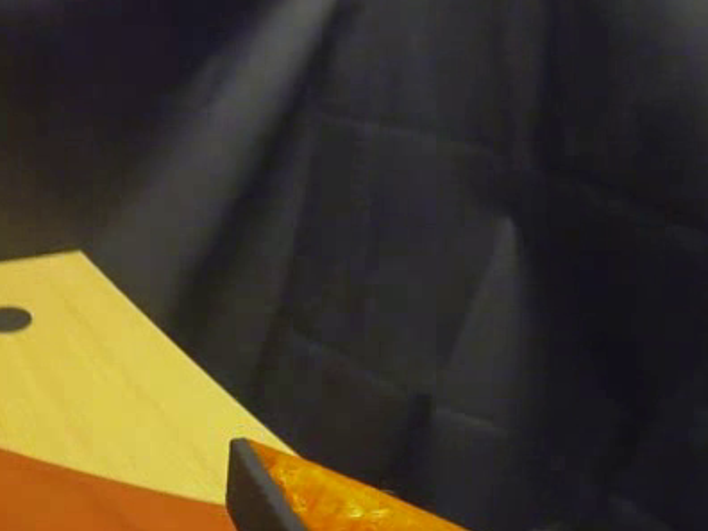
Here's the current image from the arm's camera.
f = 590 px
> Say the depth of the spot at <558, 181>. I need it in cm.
~67.9 cm.
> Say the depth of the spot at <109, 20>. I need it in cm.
~55.7 cm.
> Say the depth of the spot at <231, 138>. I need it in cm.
~75.8 cm.
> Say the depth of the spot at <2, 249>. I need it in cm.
~58.9 cm.
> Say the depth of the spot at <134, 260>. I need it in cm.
~73.9 cm.
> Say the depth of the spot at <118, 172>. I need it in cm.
~66.2 cm.
